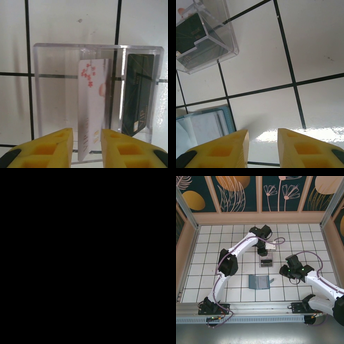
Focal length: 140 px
Input: Range to the point at (134, 30) (mm)? Answer in JSON.
Output: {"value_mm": 151}
Input: Which is at a greater distance from the camera, the white card at (92, 105) or the point at (21, 17)? Answer in JSON.
Output: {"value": "point at (21, 17)"}
Input: ok so the black card at (138, 94) and the point at (158, 140), which one is further away from the camera in this shot
Answer in JSON.
Output: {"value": "point at (158, 140)"}
Input: does the point at (65, 162) sit further than 40 mm away from the lens
Answer in JSON.
Output: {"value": true}
Input: Give me the range from the camera to the point at (93, 138). (in mm) Answer in JSON.
Output: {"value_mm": 130}
Input: What's the distance between the point at (52, 66) and the black card at (138, 94) (mm)? Answer in JSON.
Output: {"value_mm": 99}
Input: From the camera, how far is the point at (52, 66) (mm)? Answer in JSON.
Output: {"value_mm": 162}
